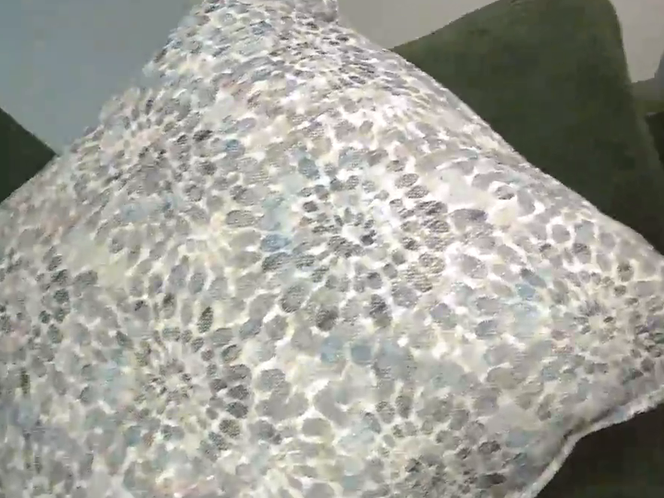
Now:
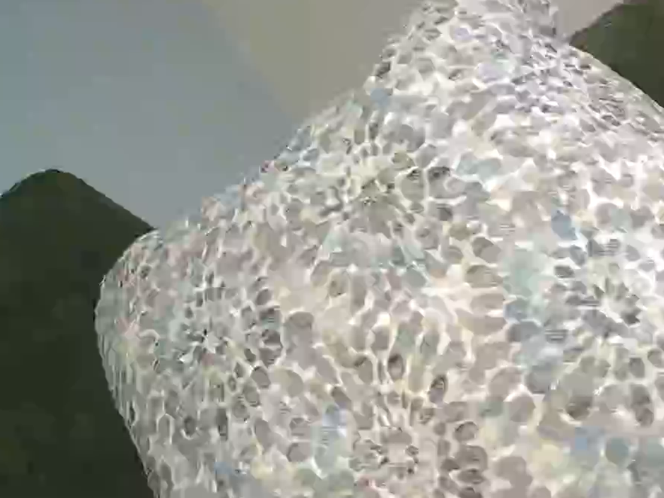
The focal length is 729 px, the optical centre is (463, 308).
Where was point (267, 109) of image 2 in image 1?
hidden
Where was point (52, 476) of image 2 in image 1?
out of view
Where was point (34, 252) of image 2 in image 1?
out of view
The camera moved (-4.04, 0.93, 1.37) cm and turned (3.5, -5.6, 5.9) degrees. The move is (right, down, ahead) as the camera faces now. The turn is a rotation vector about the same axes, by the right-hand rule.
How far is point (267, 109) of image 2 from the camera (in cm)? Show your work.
In image 1: hidden, so can't triangulate
Depth ≈ 167.2 cm
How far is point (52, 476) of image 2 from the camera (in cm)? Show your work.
In image 1: out of view, so can't triangulate
Depth ≈ 54.3 cm
